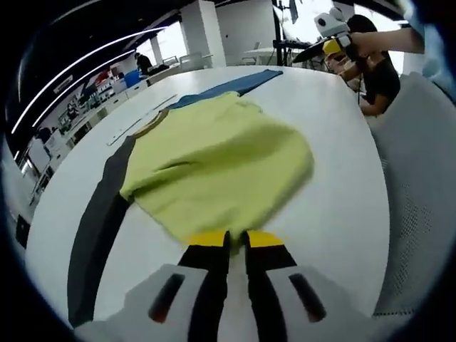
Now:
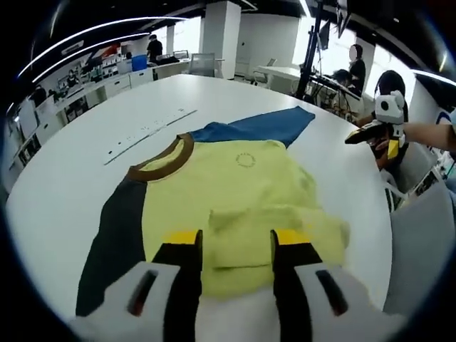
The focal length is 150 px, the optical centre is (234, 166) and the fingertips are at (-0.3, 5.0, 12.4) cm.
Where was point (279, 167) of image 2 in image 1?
[235, 109]
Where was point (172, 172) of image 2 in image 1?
[151, 129]
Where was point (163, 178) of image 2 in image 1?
[145, 134]
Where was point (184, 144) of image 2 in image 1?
[162, 113]
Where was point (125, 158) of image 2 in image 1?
[123, 136]
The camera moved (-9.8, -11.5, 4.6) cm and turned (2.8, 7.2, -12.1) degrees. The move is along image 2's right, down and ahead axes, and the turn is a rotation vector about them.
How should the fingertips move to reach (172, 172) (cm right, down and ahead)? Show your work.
Same point in image 1: (151, 129)
Lens distortion: too large to triangulate
Depth ≈ 21.8 cm
Right of the camera ≈ -9.7 cm
Down from the camera ≈ 1.0 cm
Offset = (right, down, depth) - fingertips = (-9.7, 1.0, 21.8) - (-0.3, 5.0, 12.4) = (-9.4, -4.0, 9.4) cm
Is that point where the fingertips would close? no
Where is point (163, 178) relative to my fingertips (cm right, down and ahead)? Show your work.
Same point in image 1: (145, 134)
Lens distortion: too large to triangulate
Depth ≈ 20.8 cm
Right of the camera ≈ -10.7 cm
Down from the camera ≈ 1.8 cm
Offset = (right, down, depth) - fingertips = (-10.7, 1.8, 20.8) - (-0.3, 5.0, 12.4) = (-10.4, -3.2, 8.4) cm
Is that point where the fingertips would close? no
